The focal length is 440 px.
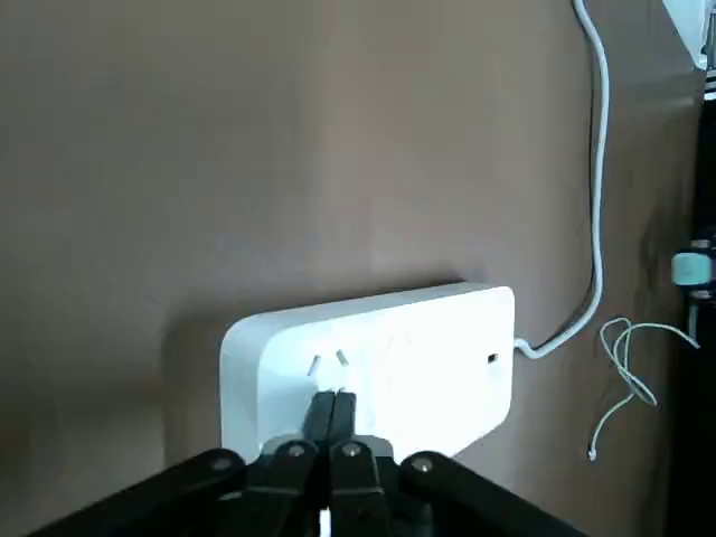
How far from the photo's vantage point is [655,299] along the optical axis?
736 mm

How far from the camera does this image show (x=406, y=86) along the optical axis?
0.743 ft

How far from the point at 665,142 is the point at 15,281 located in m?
0.87

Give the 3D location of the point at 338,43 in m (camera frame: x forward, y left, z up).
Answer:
(0.191, 0.010, 0.102)

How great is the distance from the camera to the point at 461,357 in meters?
0.23

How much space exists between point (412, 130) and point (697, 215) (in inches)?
41.99

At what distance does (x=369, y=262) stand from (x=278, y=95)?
3.42 inches

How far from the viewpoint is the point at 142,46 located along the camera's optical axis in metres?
0.13

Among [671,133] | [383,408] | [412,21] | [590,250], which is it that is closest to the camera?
[383,408]

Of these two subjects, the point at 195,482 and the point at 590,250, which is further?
the point at 590,250

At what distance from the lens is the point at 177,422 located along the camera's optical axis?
151 mm

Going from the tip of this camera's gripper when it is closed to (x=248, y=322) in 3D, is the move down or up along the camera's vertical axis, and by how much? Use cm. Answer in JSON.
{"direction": "up", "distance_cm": 3.3}

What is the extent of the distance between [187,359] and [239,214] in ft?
0.18

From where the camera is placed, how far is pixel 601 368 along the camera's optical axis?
527 millimetres

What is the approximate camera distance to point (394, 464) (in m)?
0.11

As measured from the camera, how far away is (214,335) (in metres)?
0.16

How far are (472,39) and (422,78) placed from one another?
2.49 inches

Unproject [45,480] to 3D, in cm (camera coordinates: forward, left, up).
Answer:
(12.4, 9.0, -5.9)

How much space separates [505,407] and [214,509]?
0.23 metres

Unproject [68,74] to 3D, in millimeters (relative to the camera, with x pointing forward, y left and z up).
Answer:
(121, 82, 56)

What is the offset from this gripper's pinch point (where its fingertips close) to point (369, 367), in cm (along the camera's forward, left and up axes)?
(2.3, -1.2, 1.2)

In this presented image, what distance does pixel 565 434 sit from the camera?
1.472ft

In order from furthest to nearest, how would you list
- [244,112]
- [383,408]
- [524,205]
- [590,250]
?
[590,250] → [524,205] → [383,408] → [244,112]

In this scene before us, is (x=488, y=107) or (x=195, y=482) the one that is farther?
(x=488, y=107)

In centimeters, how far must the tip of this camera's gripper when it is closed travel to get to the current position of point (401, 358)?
4.7

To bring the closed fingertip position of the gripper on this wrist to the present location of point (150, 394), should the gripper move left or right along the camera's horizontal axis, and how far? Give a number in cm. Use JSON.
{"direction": "left", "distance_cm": 6.1}

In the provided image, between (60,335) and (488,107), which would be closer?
(60,335)
